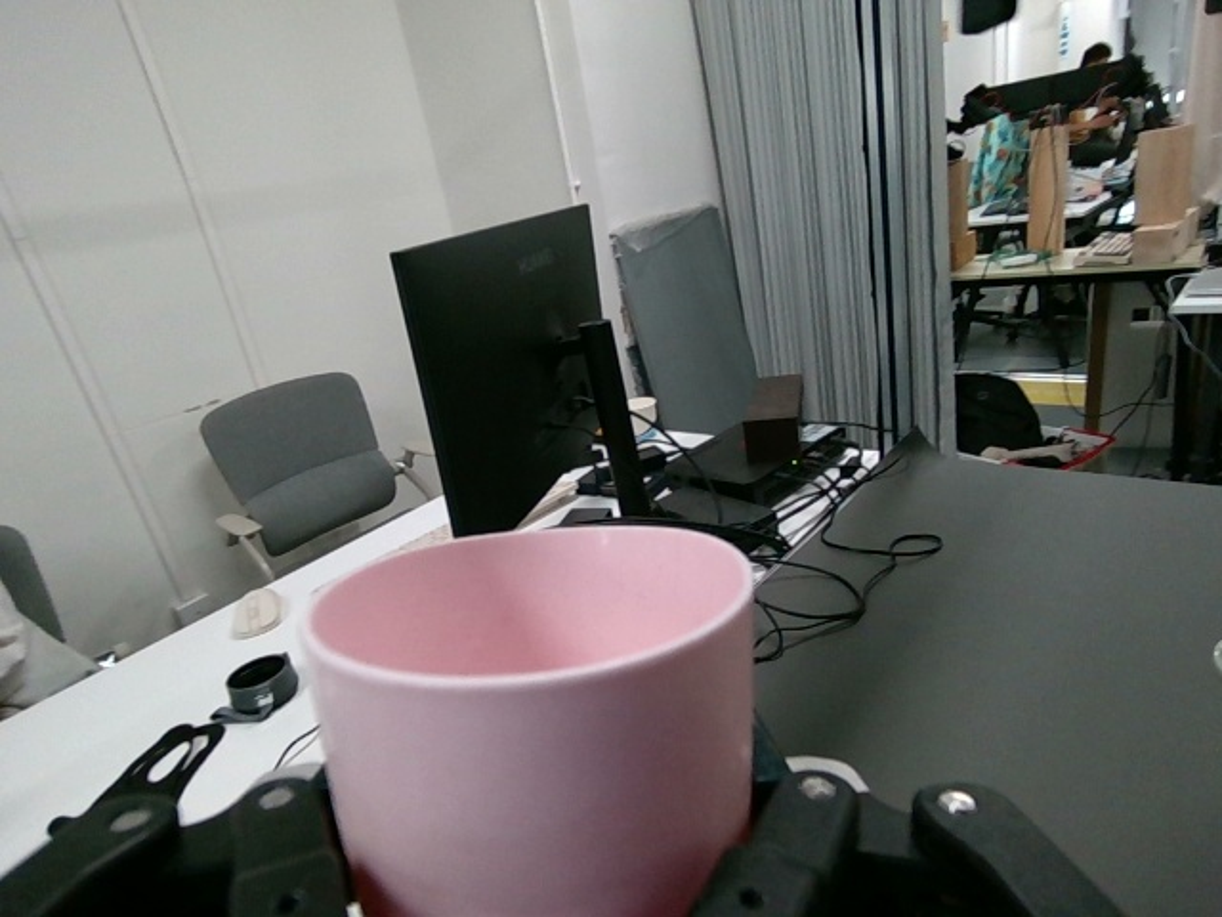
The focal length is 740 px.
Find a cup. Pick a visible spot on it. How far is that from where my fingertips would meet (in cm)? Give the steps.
Where the fingertips would meet: pixel (570, 746), depth ≈ 16.4 cm
Cup: pixel (537, 709), depth ≈ 8.7 cm
Ahead = object depth − fingertip depth = 8.7 − 16.4 = -7.7 cm
Right of the fingertips ≈ 0.1 cm
Down from the fingertips ≈ -3.4 cm
Straight-line distance = √(ahead² + right² + down²) = √((-7.7)² + 0.1² + (-3.4)²) = 8.4 cm
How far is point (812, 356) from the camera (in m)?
2.483
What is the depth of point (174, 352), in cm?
201.1
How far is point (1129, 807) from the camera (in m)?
0.531
